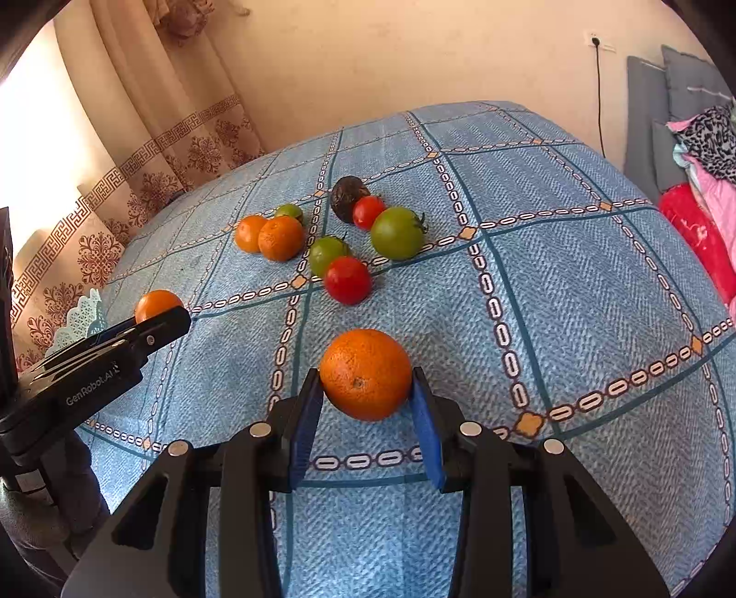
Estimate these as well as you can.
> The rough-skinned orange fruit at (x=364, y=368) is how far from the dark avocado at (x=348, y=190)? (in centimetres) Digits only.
16
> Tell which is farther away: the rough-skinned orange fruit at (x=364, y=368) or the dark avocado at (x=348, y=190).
dark avocado
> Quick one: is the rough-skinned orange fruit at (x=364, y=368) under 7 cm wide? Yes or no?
yes
